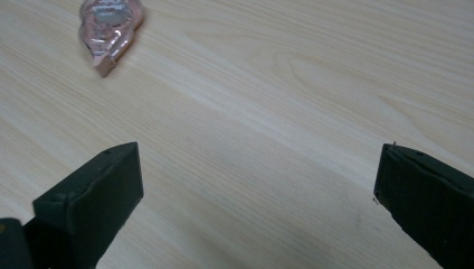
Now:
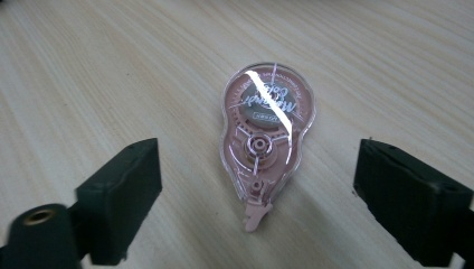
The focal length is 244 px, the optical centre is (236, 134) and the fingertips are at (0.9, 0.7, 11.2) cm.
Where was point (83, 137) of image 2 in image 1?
out of view
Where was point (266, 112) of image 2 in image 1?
[106, 11]
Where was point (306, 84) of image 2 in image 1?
[140, 2]
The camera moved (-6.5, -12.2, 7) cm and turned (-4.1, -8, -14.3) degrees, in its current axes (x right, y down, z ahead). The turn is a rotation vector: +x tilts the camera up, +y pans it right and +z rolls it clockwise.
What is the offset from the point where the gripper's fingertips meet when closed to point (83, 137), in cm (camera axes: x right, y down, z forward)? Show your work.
Same point in image 1: out of view, so can't triangulate
Depth by eye ~ 13.9 cm
Right of the camera = (x - centre x) * depth / focal length = (83 - 236) * 13.9 / 244 = -8.7 cm
Down from the camera = (y - centre y) * depth / focal length = (137 - 134) * 13.9 / 244 = 0.2 cm
From the fingertips = (right, down, depth) - fingertips = (-8.7, 0.2, 13.9) - (0.9, 0.7, 11.2) = (-9.6, -0.5, 2.7) cm
Would closing now pinch that exact spot? no
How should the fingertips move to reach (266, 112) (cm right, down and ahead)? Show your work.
Same point in image 1: (106, 11)
Lens distortion: small
With the camera's turn undone = (106, 11) rotated by (4.1, 8, 14.3) degrees = (177, -29)
Parallax in y = -29 - 112 = -141 px
Pixels from centre = -29 - 134 = -163 px
Depth = (focal length * move down - pixels from centre * move ahead) / parallax = (244 * (-12.2) - (-163) * 7) / (-141) = (-2976.8 - (-1141)) / (-141) = -1835.8 / (-141) = 13.0 cm
Right of the camera = (x - centre x) * depth / focal length = (266 - 236) * 13.0 / 244 = 1.6 cm
Down from the camera = (y - centre y) * depth / focal length = (112 - 134) * 13.0 / 244 = -1.2 cm
From the fingertips = (right, down, depth) - fingertips = (1.6, -1.2, 13.0) - (0.9, 0.7, 11.2) = (0.7, -1.9, 1.8) cm
Would closing now pinch that exact spot? no
